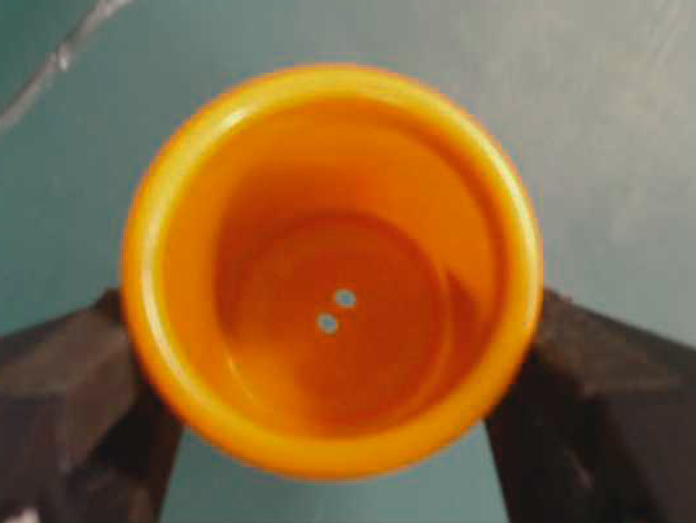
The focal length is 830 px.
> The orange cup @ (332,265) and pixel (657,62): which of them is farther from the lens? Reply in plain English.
That would be pixel (657,62).
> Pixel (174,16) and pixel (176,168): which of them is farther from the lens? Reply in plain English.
That would be pixel (174,16).
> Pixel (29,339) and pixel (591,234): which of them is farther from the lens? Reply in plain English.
That would be pixel (591,234).
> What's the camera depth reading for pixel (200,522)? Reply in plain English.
It's 20.3 cm away.
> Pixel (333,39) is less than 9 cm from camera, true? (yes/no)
no
